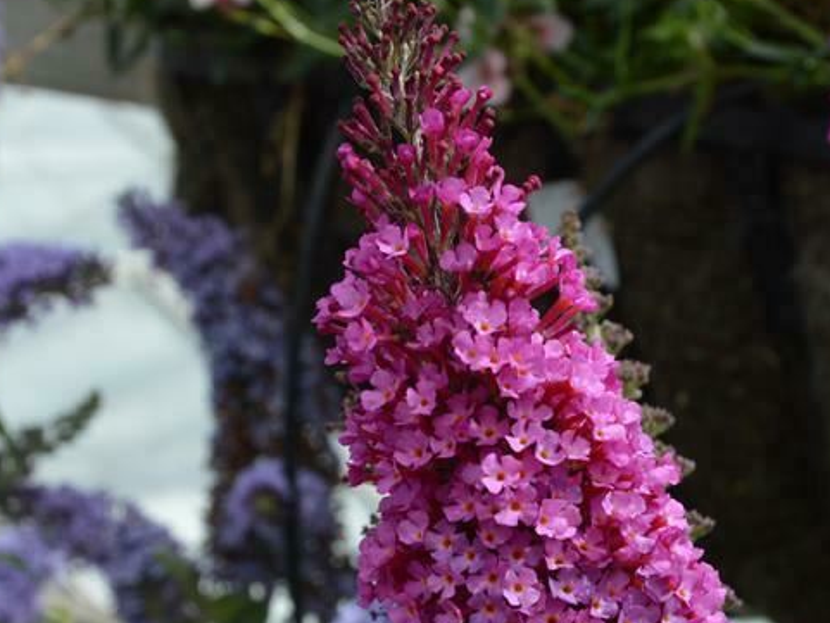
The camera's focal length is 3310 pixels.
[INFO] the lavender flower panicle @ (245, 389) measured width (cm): 3.5
